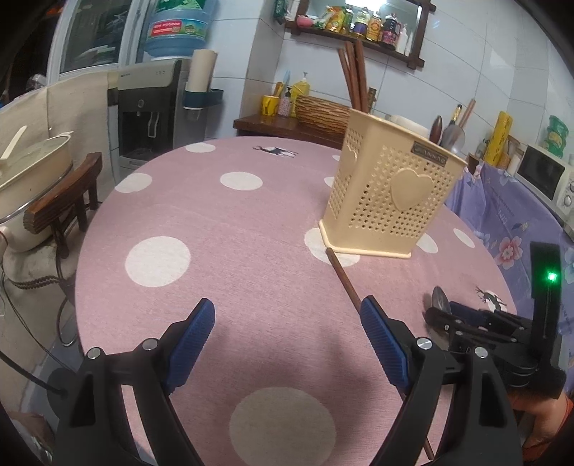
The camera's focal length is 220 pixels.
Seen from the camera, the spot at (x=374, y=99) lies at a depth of 94.8cm.
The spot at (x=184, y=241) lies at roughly 21.7cm from the camera.
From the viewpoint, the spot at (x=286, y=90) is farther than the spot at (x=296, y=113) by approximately 17.3cm.
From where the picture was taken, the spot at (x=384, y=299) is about 20.9cm away.
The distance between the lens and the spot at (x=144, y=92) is 53.6cm.
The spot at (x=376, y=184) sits 19.7cm from the camera.
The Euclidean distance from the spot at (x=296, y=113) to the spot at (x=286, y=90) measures 33.6cm.
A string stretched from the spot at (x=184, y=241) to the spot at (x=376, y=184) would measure 20.5cm.
